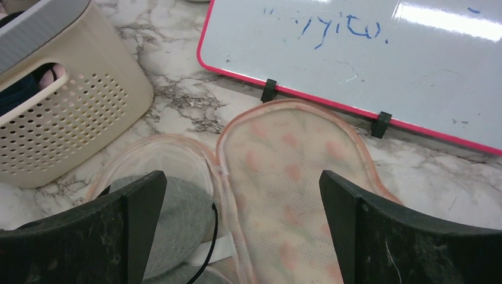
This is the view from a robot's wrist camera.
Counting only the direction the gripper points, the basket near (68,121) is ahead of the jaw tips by 139 millimetres.
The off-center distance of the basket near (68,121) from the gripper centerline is 215 millimetres left.
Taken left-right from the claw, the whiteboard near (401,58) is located 184 millimetres right.
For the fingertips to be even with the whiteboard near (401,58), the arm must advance 185 millimetres.
